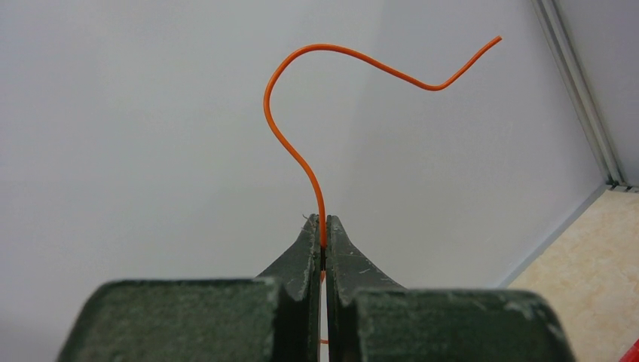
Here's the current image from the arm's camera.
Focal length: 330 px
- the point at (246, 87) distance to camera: 52 centimetres
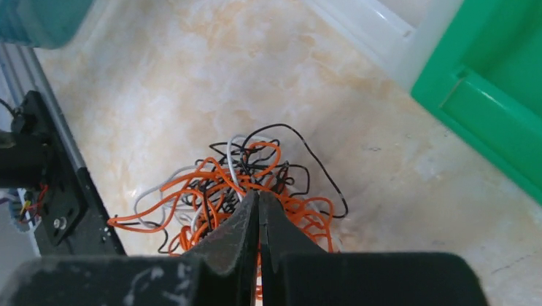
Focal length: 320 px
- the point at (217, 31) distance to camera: 26 centimetres
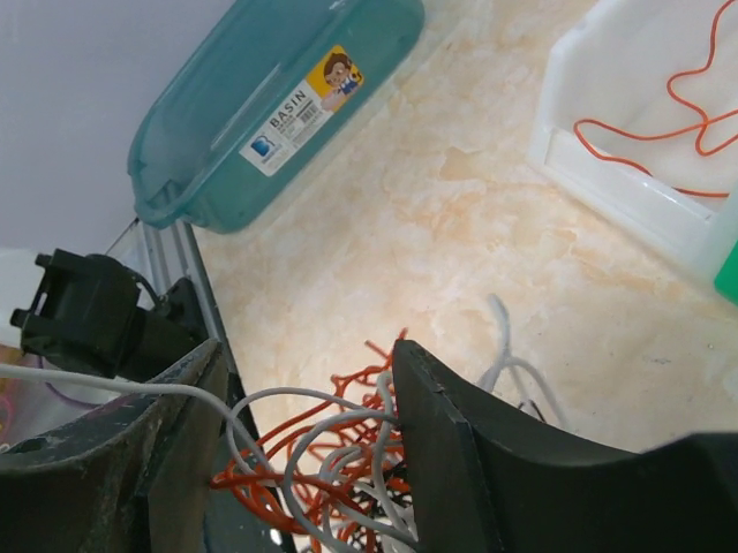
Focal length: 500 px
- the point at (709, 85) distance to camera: 29 centimetres
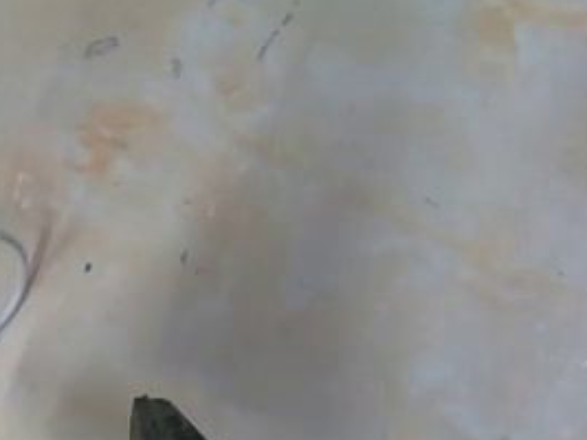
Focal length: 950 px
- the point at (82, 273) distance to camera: 16 centimetres
